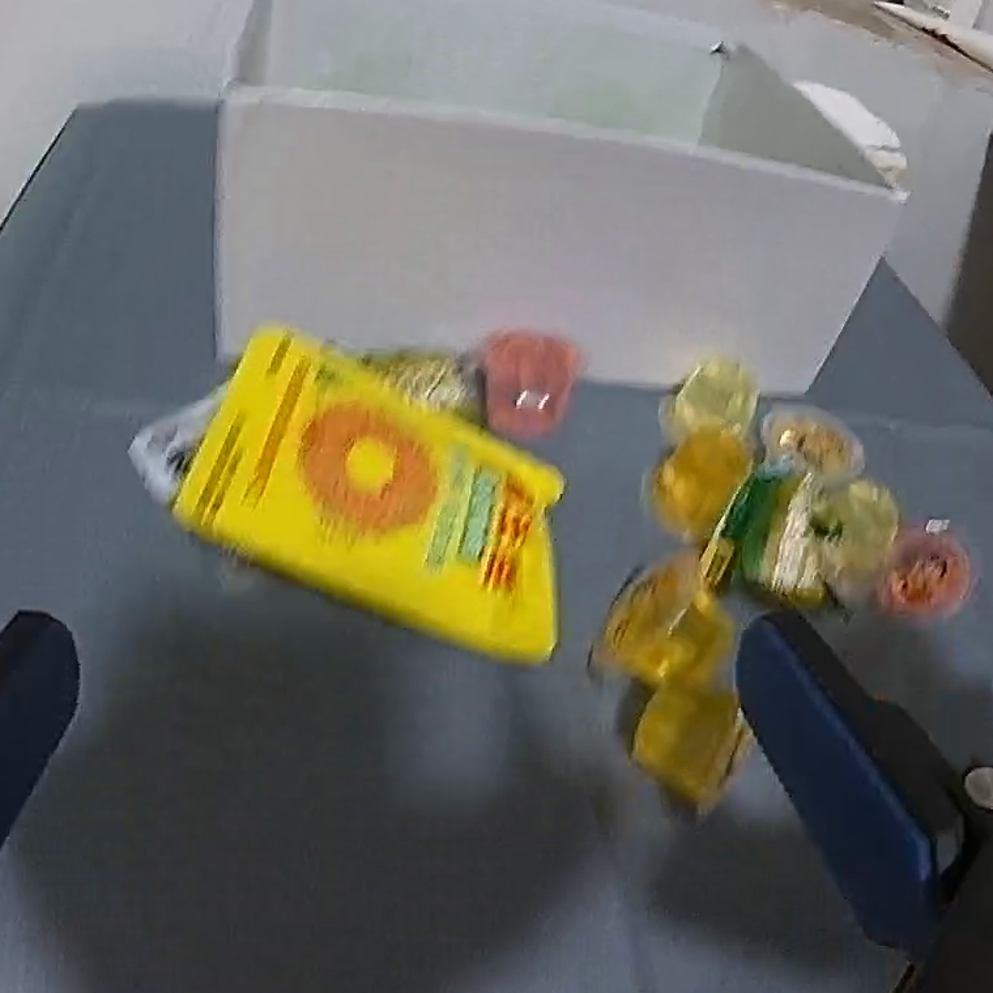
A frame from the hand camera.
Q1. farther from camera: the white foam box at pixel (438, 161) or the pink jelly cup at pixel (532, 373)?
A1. The pink jelly cup

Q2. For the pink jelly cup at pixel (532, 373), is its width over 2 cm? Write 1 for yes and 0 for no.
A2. 1

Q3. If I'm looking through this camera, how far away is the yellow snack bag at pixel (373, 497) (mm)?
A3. 252 mm

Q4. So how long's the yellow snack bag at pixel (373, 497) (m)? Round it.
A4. 0.12 m

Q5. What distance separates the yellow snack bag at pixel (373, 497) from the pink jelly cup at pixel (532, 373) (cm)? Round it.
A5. 10 cm

